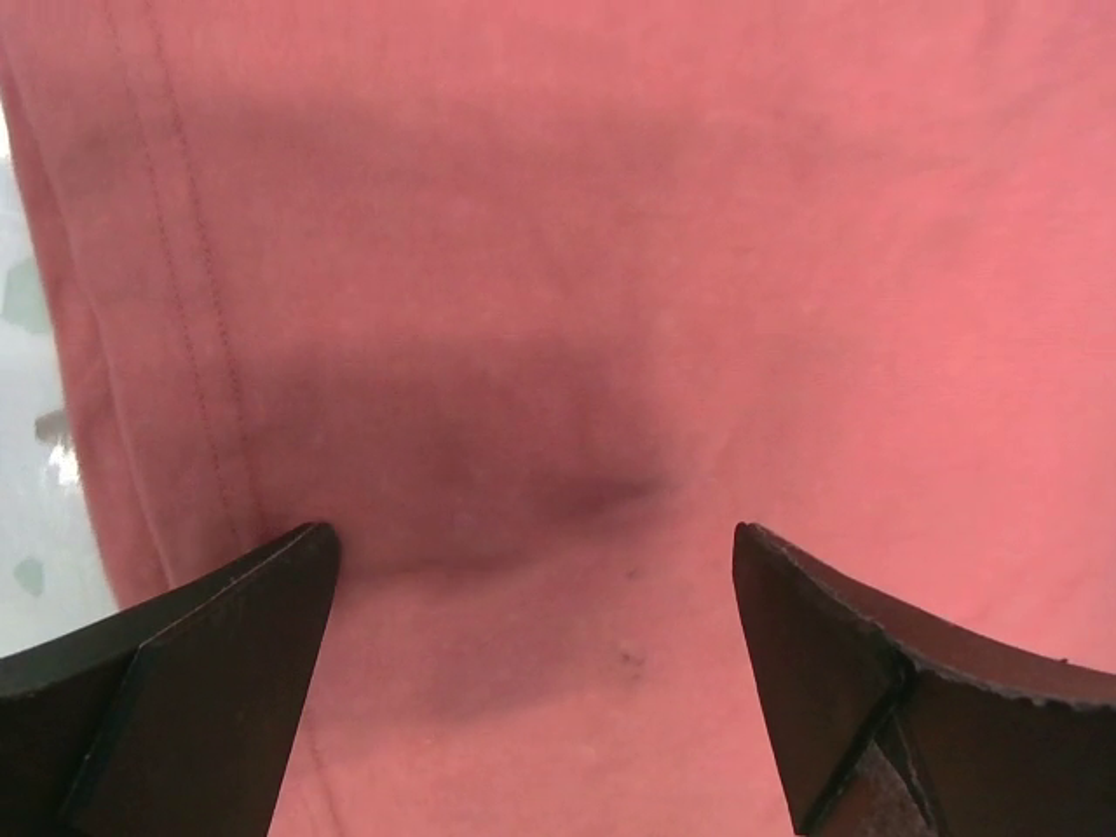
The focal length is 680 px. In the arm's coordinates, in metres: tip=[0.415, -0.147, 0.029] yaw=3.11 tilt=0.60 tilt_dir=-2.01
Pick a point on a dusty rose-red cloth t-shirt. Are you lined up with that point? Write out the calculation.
Dusty rose-red cloth t-shirt: pixel (544, 292)
Going straight down, the gripper lands at: (517, 508)
Offset right in the image ~ 0.006 m
Offset up in the image ~ 0.050 m
Image right, in the arm's axes = (cos(yaw), sin(yaw)) = (cos(3.11), sin(3.11)) = (-1.000, 0.032)
Image up, in the arm's axes = (-sin(yaw), cos(yaw)) = (-0.032, -1.000)
Move = offset right * image right + offset up * image up = 0.006 * (-1.000, 0.032) + 0.050 * (-0.032, -1.000) = (-0.008, -0.050) m
Goal = tip + move = (0.415, -0.147) + (-0.008, -0.050) = (0.407, -0.197) m
Distance to move = sqrt((-0.008)**2 + (-0.050)**2) = 0.051 m
Lined up (within 0.02 m)? 0.051 >= 0.02, so no
